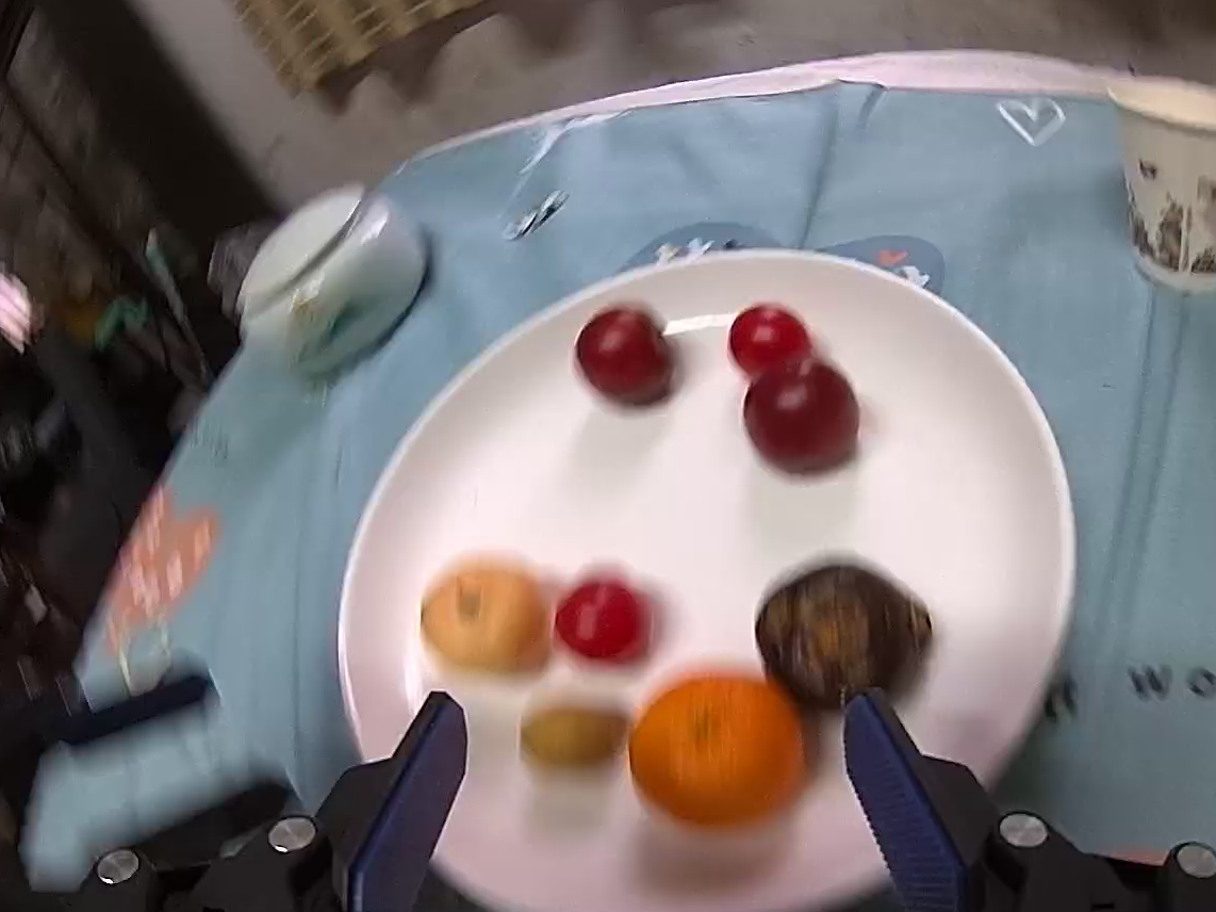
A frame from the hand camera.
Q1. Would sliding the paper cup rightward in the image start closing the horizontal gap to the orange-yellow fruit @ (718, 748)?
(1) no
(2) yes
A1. (1)

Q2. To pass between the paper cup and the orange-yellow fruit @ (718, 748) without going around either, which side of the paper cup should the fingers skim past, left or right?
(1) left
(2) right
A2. (1)

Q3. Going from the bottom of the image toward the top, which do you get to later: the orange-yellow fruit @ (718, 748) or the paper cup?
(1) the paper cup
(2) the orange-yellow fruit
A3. (1)

